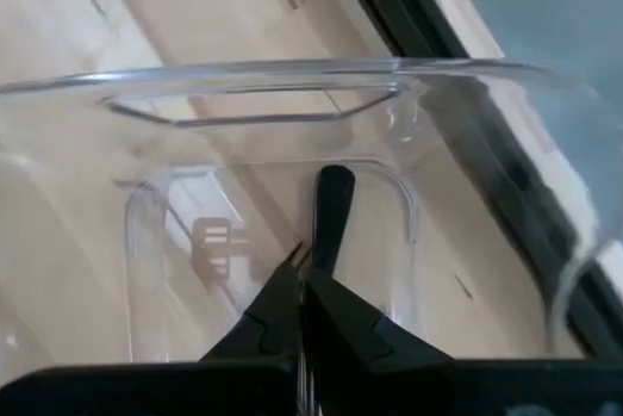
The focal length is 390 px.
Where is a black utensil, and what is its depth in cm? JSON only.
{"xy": [332, 221], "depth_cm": 18.5}
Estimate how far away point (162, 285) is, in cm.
19.4
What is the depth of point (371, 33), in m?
0.18
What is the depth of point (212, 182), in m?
0.19
